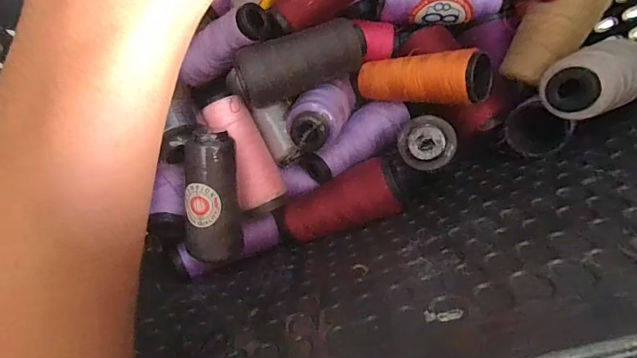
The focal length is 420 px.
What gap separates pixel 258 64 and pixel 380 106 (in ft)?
0.42

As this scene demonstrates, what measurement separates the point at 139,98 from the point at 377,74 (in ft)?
1.01

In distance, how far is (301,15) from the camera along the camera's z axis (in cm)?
36.0

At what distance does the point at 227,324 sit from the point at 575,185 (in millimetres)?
310

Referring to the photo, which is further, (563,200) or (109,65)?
(563,200)

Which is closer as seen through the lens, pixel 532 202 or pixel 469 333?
pixel 469 333

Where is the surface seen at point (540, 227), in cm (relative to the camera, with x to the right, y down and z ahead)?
(11.4, 2.5, 23.7)

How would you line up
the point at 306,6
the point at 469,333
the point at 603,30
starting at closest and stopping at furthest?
the point at 469,333
the point at 306,6
the point at 603,30

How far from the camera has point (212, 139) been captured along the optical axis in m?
0.33

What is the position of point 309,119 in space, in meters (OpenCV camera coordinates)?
(-0.009, -0.049, 0.336)

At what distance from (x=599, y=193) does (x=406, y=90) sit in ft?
0.54

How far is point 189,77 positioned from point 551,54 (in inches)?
12.38

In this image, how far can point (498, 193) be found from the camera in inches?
12.42

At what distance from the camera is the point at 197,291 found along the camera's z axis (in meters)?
0.40

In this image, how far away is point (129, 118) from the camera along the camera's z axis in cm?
10.6

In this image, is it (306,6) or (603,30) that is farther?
(603,30)

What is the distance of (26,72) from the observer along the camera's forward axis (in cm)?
10.4

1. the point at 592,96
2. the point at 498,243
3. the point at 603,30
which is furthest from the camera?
the point at 603,30

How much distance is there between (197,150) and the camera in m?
0.34

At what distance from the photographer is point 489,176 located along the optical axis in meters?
0.37

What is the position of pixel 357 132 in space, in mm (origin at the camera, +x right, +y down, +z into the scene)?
(34, -43, 396)

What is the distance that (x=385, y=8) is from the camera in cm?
40.4
